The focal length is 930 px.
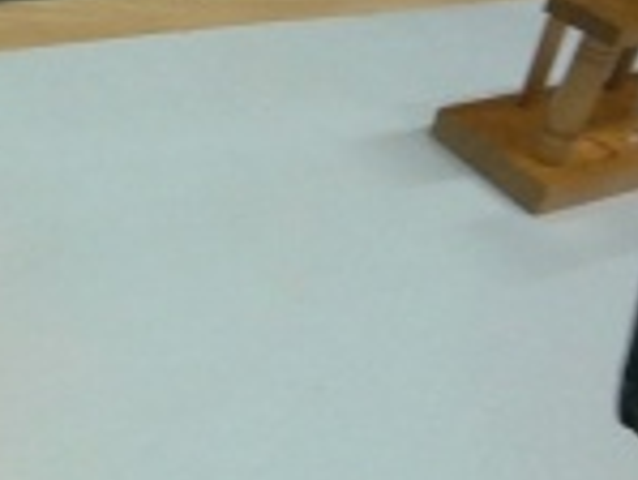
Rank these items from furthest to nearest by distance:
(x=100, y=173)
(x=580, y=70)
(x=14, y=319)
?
(x=580, y=70) → (x=100, y=173) → (x=14, y=319)

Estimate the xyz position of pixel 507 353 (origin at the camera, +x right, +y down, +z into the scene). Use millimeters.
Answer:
(61, 38, 338)

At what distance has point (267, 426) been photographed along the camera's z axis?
284 mm

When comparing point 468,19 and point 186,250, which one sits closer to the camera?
point 186,250

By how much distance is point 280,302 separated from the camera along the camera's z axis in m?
0.331

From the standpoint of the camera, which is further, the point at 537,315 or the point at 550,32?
the point at 550,32

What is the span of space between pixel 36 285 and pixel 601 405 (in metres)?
0.190

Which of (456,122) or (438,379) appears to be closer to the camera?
(438,379)

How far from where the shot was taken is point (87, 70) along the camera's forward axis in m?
0.435

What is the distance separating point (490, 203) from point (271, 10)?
9.17 inches

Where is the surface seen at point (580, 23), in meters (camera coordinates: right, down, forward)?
(0.096, -0.082, 0.378)

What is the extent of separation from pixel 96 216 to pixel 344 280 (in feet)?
0.312

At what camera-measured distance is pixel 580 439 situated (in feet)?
1.024

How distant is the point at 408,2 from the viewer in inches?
25.11

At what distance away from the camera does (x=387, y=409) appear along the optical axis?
30.2 centimetres

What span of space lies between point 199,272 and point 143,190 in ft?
0.171

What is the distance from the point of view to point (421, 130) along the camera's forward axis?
0.453 m

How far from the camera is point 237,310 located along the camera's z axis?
32.2 cm

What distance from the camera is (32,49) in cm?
43.9

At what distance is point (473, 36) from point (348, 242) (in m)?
0.231

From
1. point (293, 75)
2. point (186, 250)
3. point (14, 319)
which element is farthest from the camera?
point (293, 75)

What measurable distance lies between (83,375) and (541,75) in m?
0.269

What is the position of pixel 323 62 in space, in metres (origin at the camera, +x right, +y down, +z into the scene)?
(0.000, -0.092, 0.491)
